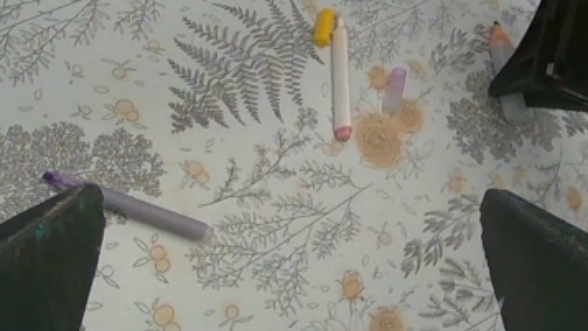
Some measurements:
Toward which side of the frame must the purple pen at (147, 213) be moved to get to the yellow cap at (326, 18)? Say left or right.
right

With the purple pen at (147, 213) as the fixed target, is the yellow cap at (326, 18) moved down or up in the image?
down

